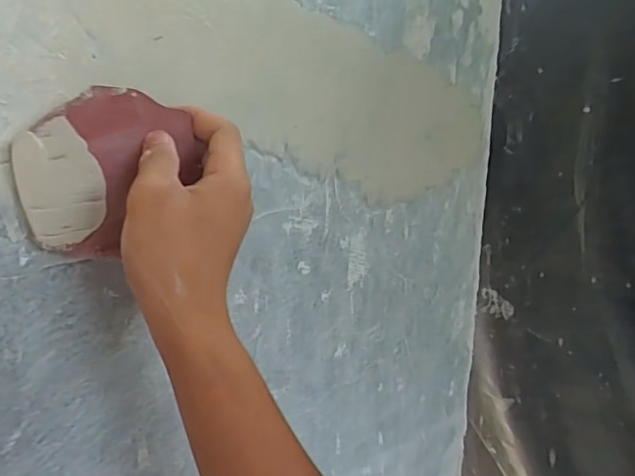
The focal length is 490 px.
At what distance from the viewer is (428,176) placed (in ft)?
1.91

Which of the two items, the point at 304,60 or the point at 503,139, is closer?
the point at 304,60

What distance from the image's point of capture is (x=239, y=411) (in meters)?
0.24

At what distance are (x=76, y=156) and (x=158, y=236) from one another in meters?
0.08

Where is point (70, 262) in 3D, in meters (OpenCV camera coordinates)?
(-0.150, 0.015, 0.288)

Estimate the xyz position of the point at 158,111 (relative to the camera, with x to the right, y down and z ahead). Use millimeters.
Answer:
(-93, -74, 281)

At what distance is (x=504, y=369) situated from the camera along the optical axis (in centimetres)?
81.4

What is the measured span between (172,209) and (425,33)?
16.47 inches

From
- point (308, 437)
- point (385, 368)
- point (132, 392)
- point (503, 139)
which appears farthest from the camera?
point (503, 139)

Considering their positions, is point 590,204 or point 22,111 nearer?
point 22,111

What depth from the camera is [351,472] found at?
0.53m

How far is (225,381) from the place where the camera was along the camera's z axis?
0.24 m

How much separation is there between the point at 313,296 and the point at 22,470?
0.856 feet

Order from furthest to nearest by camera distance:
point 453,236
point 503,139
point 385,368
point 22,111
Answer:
point 503,139 → point 453,236 → point 385,368 → point 22,111

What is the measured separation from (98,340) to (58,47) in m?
0.18

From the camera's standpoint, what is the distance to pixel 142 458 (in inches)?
13.35

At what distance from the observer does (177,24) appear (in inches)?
12.85

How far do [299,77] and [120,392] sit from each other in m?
0.28

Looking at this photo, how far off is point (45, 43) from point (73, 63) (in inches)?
0.68

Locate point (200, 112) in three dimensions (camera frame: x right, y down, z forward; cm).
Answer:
(-6.9, -7.4, 28.8)

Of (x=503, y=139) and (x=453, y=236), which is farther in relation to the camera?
(x=503, y=139)

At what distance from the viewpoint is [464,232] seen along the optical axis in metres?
0.65

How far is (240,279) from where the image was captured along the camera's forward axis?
393 mm
